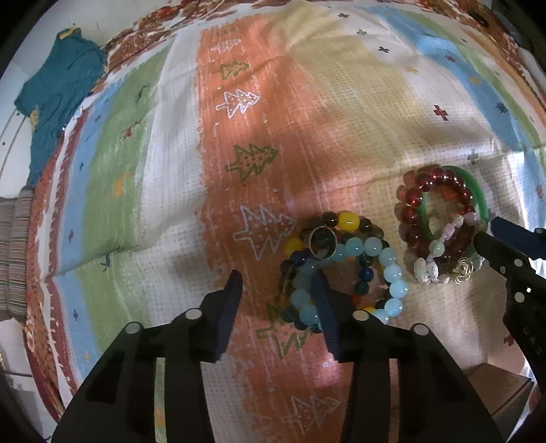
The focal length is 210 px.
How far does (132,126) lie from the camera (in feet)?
0.64

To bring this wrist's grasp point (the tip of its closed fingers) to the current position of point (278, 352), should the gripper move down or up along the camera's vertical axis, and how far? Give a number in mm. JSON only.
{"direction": "down", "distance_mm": 47}

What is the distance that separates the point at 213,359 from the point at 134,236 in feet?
0.45

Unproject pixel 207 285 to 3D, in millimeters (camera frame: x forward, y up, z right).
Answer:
(133, -41, -47)

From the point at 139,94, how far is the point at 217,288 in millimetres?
297

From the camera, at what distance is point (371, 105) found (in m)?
0.15

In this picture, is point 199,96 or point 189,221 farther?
point 199,96

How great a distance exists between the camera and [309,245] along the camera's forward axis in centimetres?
12.3

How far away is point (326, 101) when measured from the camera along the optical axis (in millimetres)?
155

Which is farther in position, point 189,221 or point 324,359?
point 189,221

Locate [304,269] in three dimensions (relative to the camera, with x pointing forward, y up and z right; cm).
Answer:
(12.0, -2.6, 1.6)

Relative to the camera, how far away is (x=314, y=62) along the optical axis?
0.17 metres

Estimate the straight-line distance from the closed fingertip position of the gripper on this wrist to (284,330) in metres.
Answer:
0.03

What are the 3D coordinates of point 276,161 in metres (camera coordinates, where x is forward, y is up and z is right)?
(0.151, 0.047, 0.000)

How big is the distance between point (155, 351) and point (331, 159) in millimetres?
150

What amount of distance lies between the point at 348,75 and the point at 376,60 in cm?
5.4

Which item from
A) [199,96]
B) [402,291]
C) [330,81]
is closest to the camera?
[402,291]

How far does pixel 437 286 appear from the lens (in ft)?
0.36

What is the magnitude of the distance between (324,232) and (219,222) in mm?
67

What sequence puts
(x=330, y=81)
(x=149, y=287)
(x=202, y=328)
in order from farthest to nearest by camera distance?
1. (x=330, y=81)
2. (x=149, y=287)
3. (x=202, y=328)

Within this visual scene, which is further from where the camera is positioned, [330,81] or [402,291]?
[330,81]

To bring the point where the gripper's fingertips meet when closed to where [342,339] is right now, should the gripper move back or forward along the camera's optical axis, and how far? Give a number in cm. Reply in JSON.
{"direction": "back", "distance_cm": 6.4}

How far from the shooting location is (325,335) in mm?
78

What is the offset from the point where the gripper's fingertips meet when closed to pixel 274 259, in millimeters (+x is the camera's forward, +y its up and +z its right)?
(3, 13, -1)

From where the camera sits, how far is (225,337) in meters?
0.08

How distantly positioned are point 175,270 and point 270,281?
0.07 metres

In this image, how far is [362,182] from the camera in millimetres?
129
